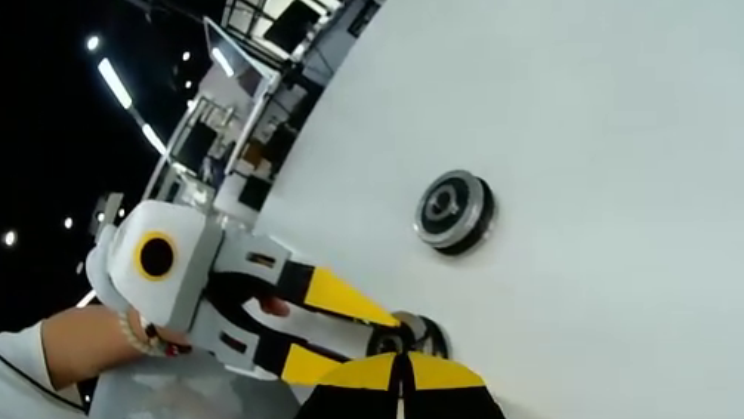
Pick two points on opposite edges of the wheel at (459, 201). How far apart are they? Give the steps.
Actual span ≈ 4.1 cm
Edge pixels: (433, 249), (474, 175)
Span in pixels = √((474 - 433)² + (249 - 175)²) = 85 px
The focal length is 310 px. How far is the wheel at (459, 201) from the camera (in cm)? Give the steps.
Distance from the camera = focal length × actual span / span in pixels = 310 × 4.1 / 85 = 15.0 cm
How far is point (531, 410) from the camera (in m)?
0.089
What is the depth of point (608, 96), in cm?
12.4
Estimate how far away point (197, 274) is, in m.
0.151
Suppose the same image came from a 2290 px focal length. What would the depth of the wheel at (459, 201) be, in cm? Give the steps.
Distance from the camera = focal length × actual span / span in pixels = 2290 × 4.1 / 85 = 110.5 cm
